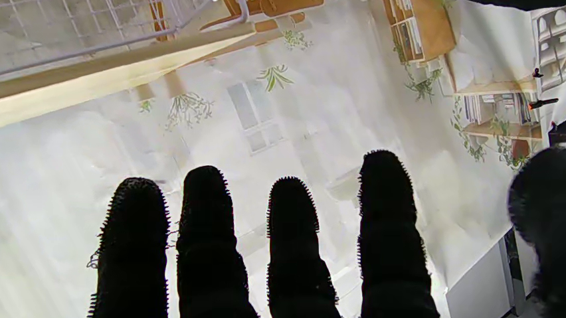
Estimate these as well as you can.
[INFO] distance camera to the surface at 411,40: 1037 millimeters.
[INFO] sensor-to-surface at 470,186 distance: 1174 millimeters.
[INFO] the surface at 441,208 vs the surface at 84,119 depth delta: 437 millimeters.
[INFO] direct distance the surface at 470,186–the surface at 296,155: 700 millimeters.
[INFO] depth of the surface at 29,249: 613 millimeters.
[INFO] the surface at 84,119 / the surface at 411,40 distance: 867 millimeters.
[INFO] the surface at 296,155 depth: 816 millimeters.
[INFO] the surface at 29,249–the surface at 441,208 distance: 1001 millimeters.
